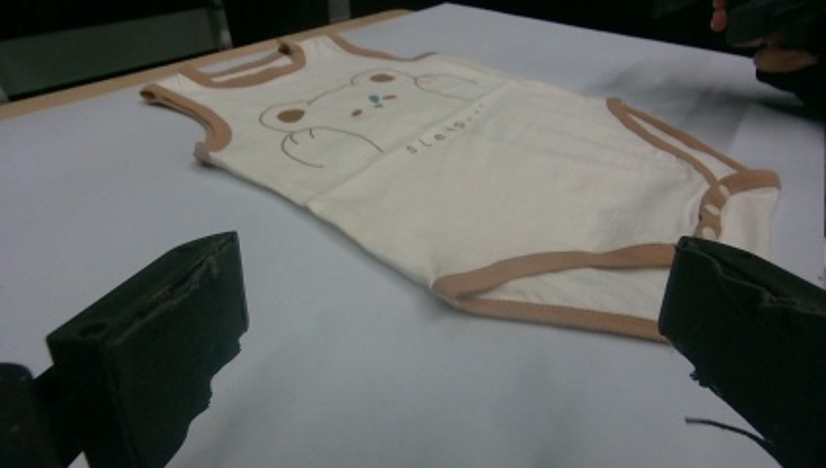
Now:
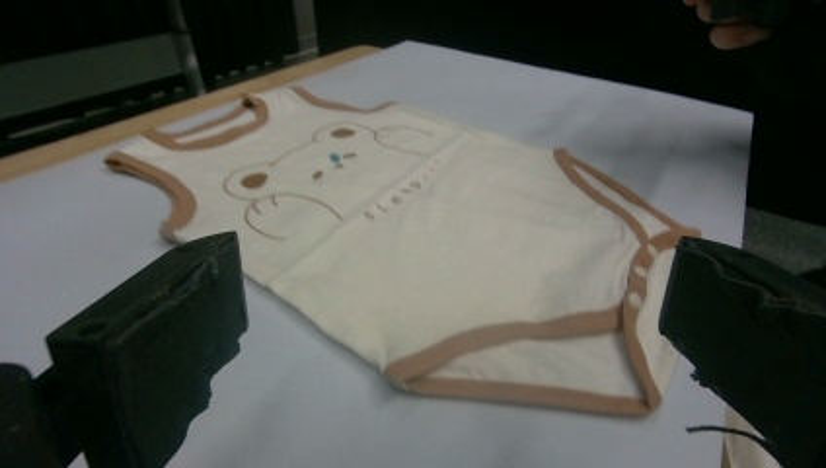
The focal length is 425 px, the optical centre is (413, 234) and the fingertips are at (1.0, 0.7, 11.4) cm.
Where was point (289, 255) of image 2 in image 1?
[327, 180]
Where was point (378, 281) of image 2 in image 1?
[423, 207]
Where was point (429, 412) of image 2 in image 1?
[482, 331]
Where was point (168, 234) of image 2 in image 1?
[203, 157]
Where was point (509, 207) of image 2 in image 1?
[561, 148]
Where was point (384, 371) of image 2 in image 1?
[433, 287]
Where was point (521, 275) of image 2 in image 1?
[577, 209]
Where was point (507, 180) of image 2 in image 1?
[558, 124]
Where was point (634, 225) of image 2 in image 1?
[700, 168]
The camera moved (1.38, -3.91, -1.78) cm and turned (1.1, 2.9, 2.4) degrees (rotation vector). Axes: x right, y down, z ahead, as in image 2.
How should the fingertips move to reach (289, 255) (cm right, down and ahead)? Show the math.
Match in image 1: (327, 180)
Lens distortion: small
Corrected for the turn = (327, 180) rotated by (-1.1, -2.9, -2.4) degrees = (303, 192)
Parallax in y = 192 − 255 = -63 px
Pixels from centre = 192 − 234 = -42 px
Depth = (focal length × move down − pixels from centre × move ahead) / parallax = (425 × (-3.91) − (-42) × (-1.78)) / (-63) = (-1661.75 − 74.76) / (-63) = -1736.51 / (-63) = 27.6 cm
Right of the camera = (x − centre x) × depth / focal length = (289 − 413) × 27.6 / 425 = -8.1 cm
Down from the camera = (y − centre y) × depth / focal length = (255 − 234) × 27.6 / 425 = 1.4 cm
Offset = (right, down, depth) − fingertips = (-8.1, 1.4, 27.6) − (1.0, 0.7, 11.4) = (-9.1, 0.7, 16.2) cm
Would closing now pinch that exact spot? no
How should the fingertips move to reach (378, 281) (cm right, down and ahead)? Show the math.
Match in image 1: (423, 207)
Lens distortion: small
Corrected for the turn = (423, 207) rotated by (-1.1, -2.9, -2.4) degrees = (401, 215)
Parallax in y = 215 − 281 = -66 px
Pixels from centre = 215 − 234 = -19 px
Depth = (focal length × move down − pixels from centre × move ahead) / parallax = (425 × (-3.91) − (-19) × (-1.78)) / (-66) = (-1661.75 − 33.82) / (-66) = -1695.57 / (-66) = 25.7 cm
Right of the camera = (x − centre x) × depth / focal length = (378 − 413) × 25.7 / 425 = -2.1 cm
Down from the camera = (y − centre y) × depth / focal length = (281 − 234) × 25.7 / 425 = 2.8 cm
Offset = (right, down, depth) − fingertips = (-2.1, 2.8, 25.7) − (1.0, 0.7, 11.4) = (-3.1, 2.1, 14.3) cm
Would closing now pinch that exact spot? no
